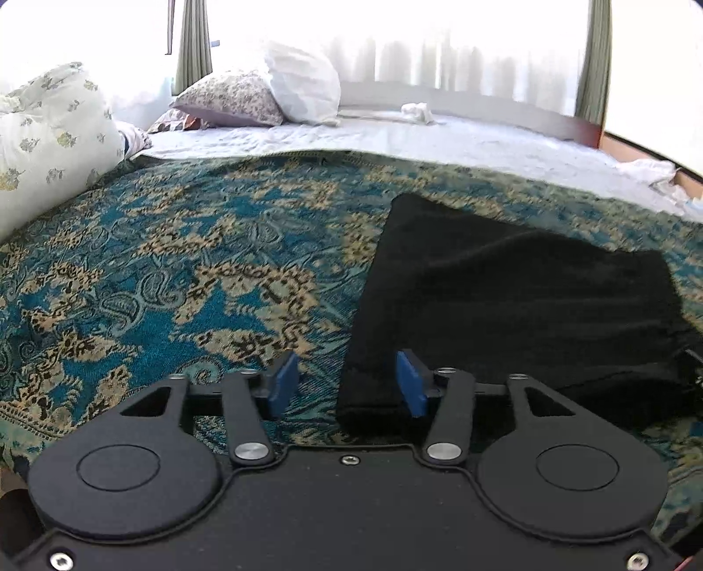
In camera coordinates, point (214, 309) has a depth of 0.222 m.
Relative to the camera, point (260, 437) sits at a depth of 0.064 m.
From the look of it, point (318, 68) is 0.970 m from the camera.
